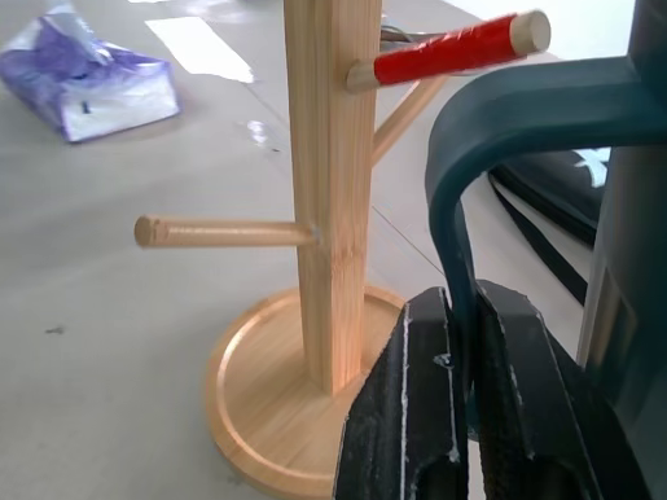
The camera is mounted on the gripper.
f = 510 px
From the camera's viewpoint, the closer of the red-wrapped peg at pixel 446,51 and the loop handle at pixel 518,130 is the loop handle.
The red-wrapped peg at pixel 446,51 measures 1.1cm across.
